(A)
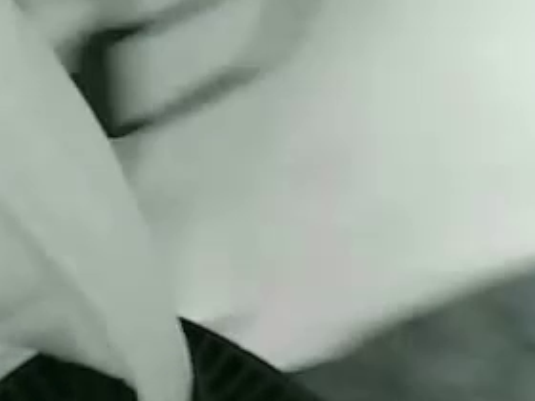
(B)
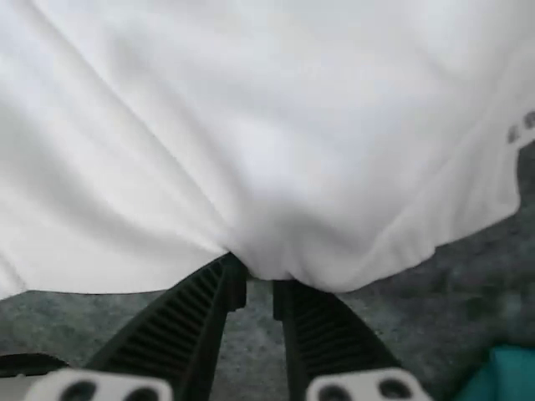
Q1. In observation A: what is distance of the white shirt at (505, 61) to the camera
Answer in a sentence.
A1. I'd say 7.9 inches.

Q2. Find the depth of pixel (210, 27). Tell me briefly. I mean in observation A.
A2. Estimated at 7.5 inches.

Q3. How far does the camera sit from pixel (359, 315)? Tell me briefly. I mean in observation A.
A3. Depth: 8.7 inches.

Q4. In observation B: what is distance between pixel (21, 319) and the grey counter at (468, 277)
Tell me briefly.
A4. Roughly 6.2 inches.

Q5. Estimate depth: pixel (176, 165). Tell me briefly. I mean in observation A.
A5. About 7.7 inches.

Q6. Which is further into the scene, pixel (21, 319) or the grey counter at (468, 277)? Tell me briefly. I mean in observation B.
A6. Probably pixel (21, 319).

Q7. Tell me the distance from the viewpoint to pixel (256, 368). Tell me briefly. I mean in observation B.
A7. Approximately 5.6 inches.

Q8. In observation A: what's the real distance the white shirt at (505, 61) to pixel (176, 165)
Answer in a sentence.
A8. It comes to 3.1 inches.

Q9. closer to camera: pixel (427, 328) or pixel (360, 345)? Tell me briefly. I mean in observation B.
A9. Pixel (360, 345), it seems.

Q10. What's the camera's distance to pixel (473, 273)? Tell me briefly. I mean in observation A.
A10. Depth: 8.7 inches.

